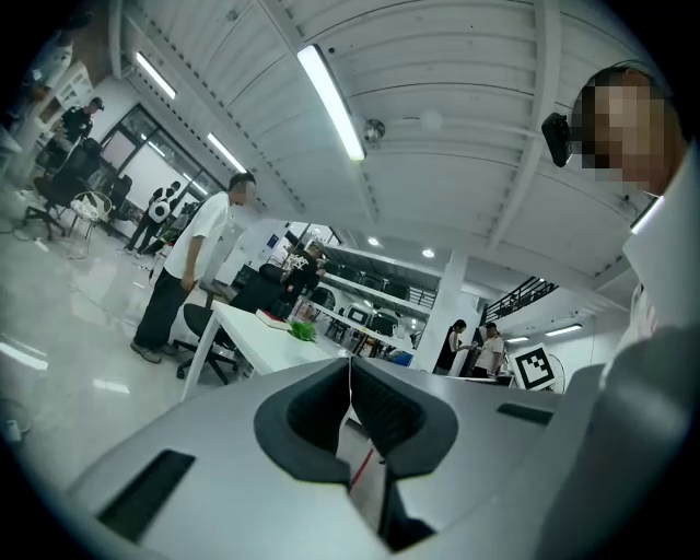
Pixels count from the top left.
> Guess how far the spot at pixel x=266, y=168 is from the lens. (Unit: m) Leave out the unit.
3.05
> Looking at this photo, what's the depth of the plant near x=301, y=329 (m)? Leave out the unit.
0.69
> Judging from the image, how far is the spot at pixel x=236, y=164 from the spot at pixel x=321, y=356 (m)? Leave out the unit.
4.09
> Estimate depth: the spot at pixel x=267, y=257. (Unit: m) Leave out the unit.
5.55
